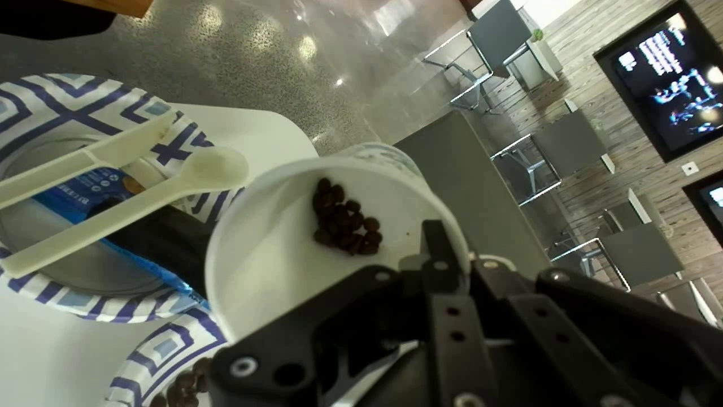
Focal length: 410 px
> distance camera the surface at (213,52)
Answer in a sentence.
The surface at (213,52) lies at roughly 5.2 feet from the camera.
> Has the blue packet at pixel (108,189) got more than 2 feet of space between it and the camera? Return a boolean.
false
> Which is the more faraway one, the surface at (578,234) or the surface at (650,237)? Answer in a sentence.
Looking at the surface at (578,234) and the surface at (650,237), the one further back is the surface at (578,234).
